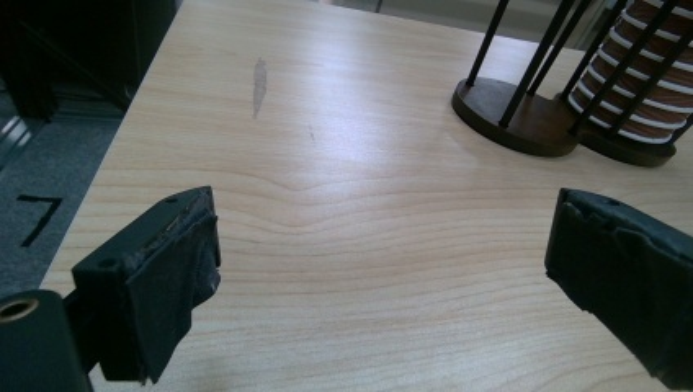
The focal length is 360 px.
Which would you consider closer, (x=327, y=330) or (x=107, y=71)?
(x=327, y=330)

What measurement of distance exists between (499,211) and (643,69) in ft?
0.574

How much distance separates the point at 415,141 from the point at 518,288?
119 mm

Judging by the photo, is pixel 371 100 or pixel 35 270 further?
pixel 35 270

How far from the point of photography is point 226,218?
16.0cm

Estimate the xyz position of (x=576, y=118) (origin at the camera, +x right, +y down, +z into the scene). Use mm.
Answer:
(201, -68, 308)

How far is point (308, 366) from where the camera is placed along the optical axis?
120mm

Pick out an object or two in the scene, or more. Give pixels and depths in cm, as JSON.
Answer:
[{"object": "faint scuff", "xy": [260, 84], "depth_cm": 26.0}]

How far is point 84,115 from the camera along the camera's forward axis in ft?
3.726

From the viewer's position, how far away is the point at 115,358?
0.063 metres

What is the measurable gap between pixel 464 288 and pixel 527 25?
6.129 ft

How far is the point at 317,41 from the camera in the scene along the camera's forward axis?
1.144 ft

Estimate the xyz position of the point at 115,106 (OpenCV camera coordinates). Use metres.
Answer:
(-0.775, -0.299, 1.180)

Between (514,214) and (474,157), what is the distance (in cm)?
5.6

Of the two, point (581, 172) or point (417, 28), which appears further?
point (417, 28)

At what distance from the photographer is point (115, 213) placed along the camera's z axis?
15.0cm

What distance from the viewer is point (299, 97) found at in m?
0.257

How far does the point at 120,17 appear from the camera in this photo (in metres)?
1.059
